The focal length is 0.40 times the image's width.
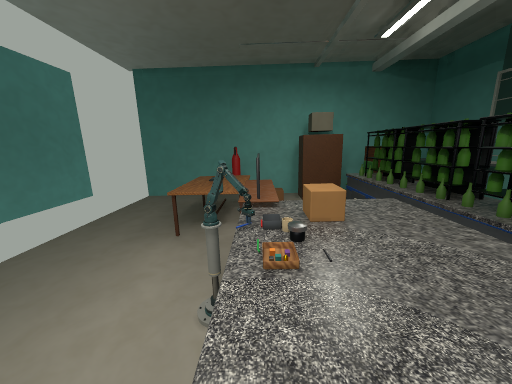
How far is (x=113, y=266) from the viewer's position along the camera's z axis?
2990 millimetres

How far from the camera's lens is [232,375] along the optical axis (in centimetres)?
63.8

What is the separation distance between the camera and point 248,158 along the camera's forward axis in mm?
7095

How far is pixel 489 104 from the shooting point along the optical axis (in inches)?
197.54

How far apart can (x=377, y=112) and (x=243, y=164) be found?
450.2 centimetres

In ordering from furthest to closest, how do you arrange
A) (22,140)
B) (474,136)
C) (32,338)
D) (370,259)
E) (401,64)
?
(401,64) > (22,140) > (474,136) > (32,338) > (370,259)

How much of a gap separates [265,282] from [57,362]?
1.88 m

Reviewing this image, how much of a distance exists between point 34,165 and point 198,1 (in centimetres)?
585.2

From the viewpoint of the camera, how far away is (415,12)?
3.82 m

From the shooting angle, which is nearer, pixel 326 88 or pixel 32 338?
pixel 32 338

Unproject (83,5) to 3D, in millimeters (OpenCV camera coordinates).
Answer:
(-2919, -3156, 3654)

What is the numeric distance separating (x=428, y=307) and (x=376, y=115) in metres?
7.21

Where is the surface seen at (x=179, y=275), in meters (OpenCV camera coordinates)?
(-0.970, 1.059, 2.739)

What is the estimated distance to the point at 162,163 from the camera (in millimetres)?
7179

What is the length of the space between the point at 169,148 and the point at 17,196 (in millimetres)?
3815

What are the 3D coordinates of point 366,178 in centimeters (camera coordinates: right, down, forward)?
(237.6, -29.0, 464.3)

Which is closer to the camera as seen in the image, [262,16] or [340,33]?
[262,16]

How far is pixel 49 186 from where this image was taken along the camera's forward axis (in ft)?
19.96

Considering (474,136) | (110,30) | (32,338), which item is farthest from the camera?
(110,30)

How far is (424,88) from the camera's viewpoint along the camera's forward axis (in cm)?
656.4

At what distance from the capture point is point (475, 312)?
84.9 cm

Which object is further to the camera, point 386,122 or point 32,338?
point 386,122

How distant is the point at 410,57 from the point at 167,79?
7.22 m
